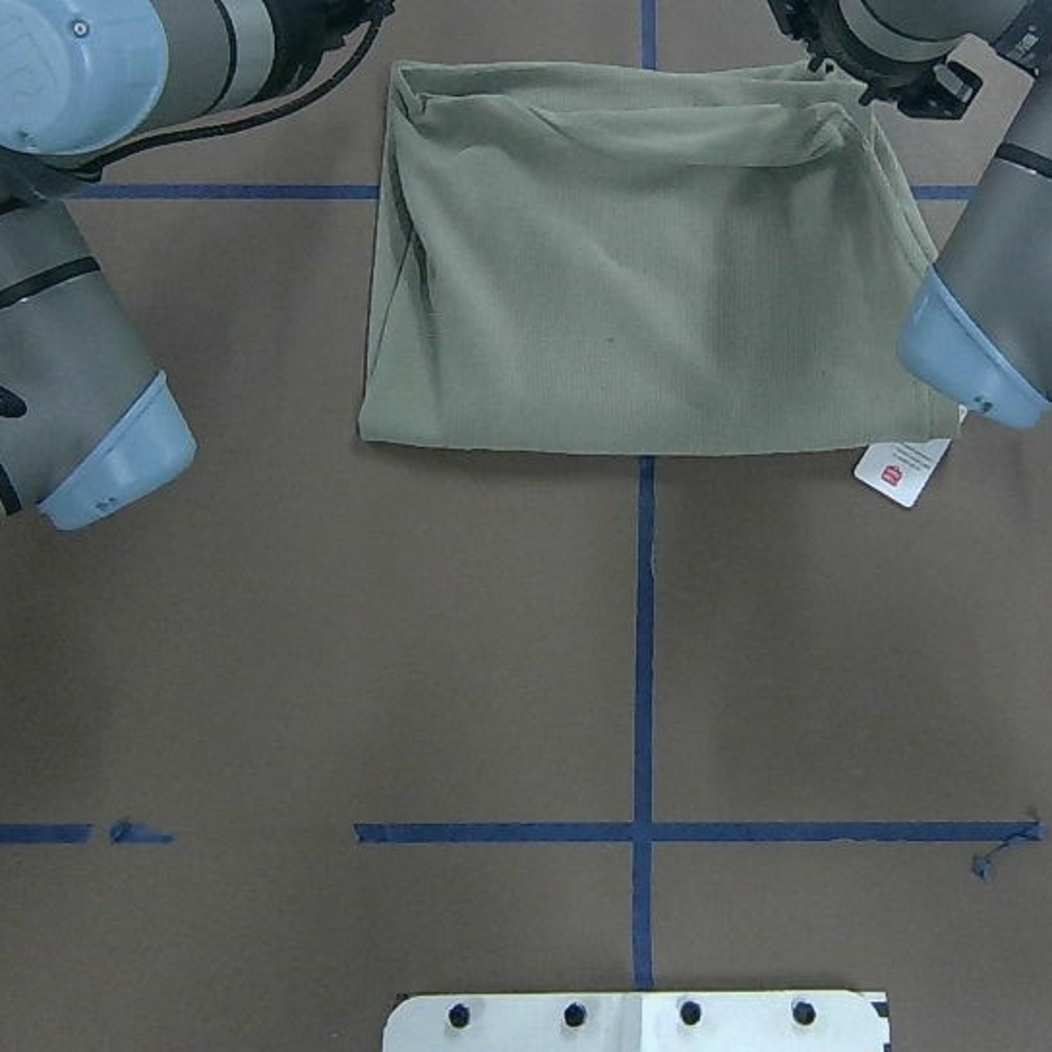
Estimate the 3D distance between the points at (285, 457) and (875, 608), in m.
0.37
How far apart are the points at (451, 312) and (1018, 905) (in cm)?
46.8
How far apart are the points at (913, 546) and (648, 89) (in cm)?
34.3
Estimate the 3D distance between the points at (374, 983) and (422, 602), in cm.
20.6
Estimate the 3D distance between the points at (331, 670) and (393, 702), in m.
0.04
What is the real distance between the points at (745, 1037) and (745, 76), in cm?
58.1
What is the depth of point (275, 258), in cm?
88.3
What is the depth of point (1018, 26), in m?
0.58
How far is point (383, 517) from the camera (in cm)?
82.0
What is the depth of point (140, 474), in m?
0.62
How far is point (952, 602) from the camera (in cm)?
80.4
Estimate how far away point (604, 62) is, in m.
0.90
